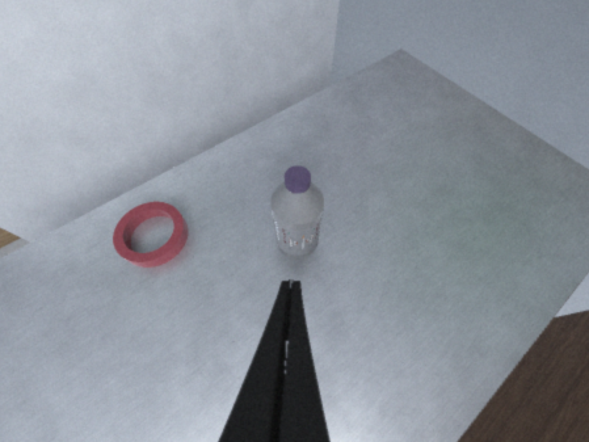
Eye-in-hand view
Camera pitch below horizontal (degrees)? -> 62°
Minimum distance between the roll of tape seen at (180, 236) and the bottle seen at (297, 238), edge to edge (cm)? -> 14.5 cm
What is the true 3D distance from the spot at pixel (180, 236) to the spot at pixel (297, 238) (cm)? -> 19.0 cm
